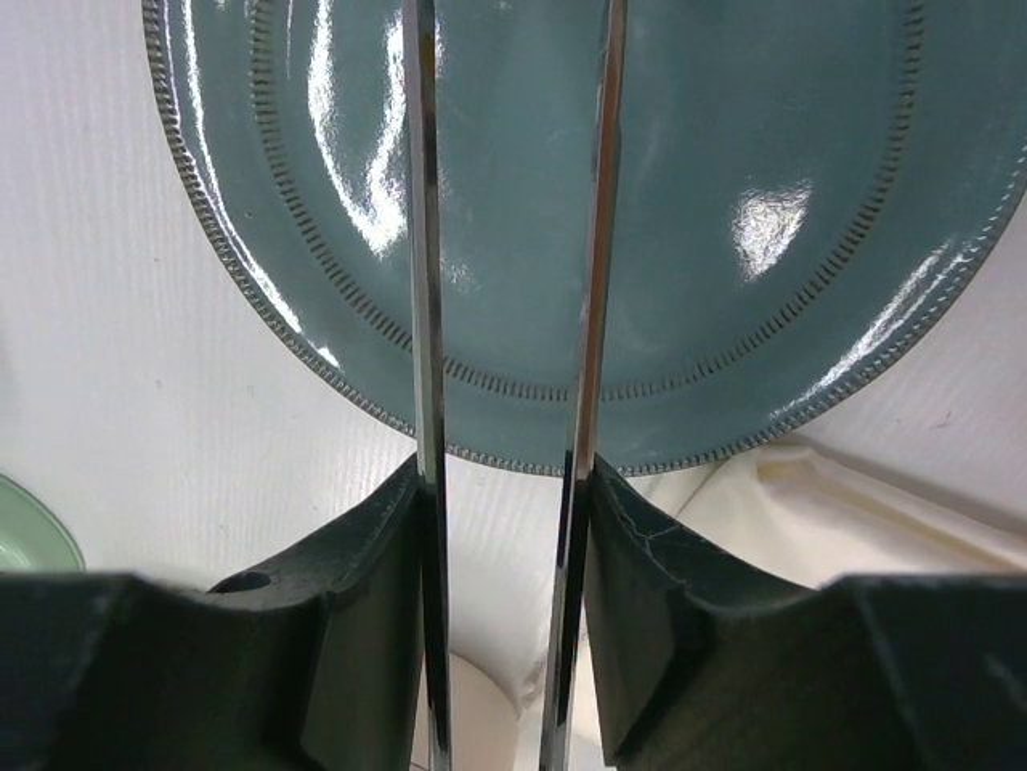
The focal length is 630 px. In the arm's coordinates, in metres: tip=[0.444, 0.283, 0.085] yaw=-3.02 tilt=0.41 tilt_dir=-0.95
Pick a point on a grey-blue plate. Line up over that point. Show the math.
Grey-blue plate: at (822, 161)
Spot straight below the gripper: (546, 344)
Offset right in the picture: about 0.070 m
Offset up in the picture: about 0.060 m
Picture right, in the arm's axes = (cos(yaw), sin(yaw)) = (cos(-3.02), sin(-3.02)) = (-0.993, -0.121)
Picture up, in the arm's axes = (-sin(yaw), cos(yaw)) = (0.121, -0.993)
Move = offset right * picture right + offset up * picture up = 0.070 * (-0.993, -0.121) + 0.060 * (0.121, -0.993) = (-0.062, -0.068) m
Target = tip + move = (0.444, 0.283) + (-0.062, -0.068) = (0.382, 0.215) m
Length of the move = sqrt((-0.062)^2 + (-0.068)^2) = 0.092 m
Lined up already (within 0.02 m)? 0.092 >= 0.02, so no
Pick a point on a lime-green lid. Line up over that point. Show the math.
Lime-green lid: at (37, 542)
Spot straight below the gripper: (546, 344)
Offset right in the picture: about -0.260 m
Offset up in the picture: about -0.140 m
Picture right, in the arm's axes = (cos(yaw), sin(yaw)) = (cos(-3.02), sin(-3.02)) = (-0.993, -0.121)
Picture up, in the arm's axes = (-sin(yaw), cos(yaw)) = (0.121, -0.993)
Move = offset right * picture right + offset up * picture up = -0.260 * (-0.993, -0.121) + (-0.140) * (0.121, -0.993) = (0.241, 0.170) m
Target = tip + move = (0.444, 0.283) + (0.241, 0.170) = (0.685, 0.453) m
Length of the move = sqrt(0.241^2 + 0.170^2) = 0.295 m
Lined up already (within 0.02 m)? 0.295 >= 0.02, so no
